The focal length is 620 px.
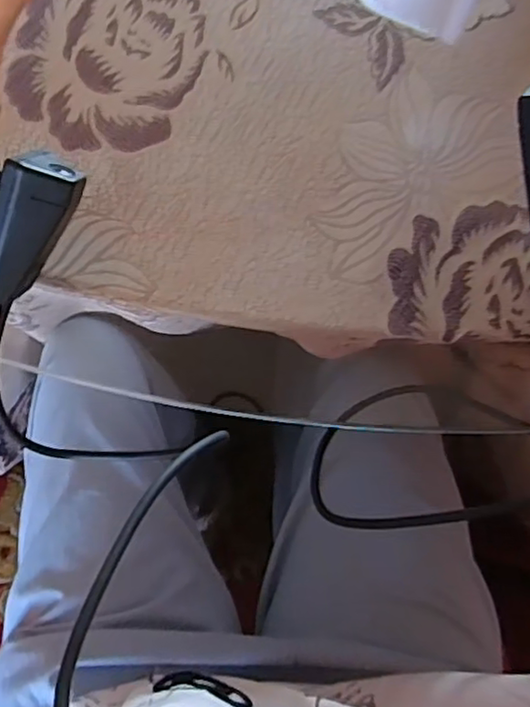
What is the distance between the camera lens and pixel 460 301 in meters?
0.345

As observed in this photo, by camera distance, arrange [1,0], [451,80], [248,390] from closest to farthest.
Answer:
1. [1,0]
2. [451,80]
3. [248,390]

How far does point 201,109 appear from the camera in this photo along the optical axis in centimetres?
34.8

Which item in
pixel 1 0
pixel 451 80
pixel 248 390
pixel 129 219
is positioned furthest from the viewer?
pixel 248 390

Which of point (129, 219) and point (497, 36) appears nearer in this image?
point (129, 219)

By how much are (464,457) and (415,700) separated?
526 mm

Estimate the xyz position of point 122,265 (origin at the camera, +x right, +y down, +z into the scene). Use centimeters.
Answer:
(-7.7, -4.8, 32.9)

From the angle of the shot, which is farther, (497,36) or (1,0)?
(497,36)

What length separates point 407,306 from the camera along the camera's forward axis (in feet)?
1.124

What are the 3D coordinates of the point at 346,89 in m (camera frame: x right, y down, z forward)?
(0.049, -0.159, 0.361)

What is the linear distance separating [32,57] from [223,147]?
0.128 m

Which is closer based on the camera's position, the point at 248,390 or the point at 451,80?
the point at 451,80

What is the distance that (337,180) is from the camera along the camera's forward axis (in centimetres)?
35.1

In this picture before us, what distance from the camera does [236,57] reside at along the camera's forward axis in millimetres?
357

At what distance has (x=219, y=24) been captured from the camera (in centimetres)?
36.1

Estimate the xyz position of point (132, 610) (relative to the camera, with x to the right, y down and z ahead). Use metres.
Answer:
(-0.109, 0.206, 0.533)

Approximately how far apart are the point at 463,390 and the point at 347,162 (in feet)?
1.448

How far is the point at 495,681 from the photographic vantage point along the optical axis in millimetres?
297

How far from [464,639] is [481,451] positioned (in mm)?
301

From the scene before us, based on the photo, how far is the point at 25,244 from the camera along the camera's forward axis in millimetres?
267

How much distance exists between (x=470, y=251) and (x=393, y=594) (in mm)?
345

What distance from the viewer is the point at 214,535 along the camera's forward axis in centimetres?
107.3

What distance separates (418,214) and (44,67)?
0.772 ft
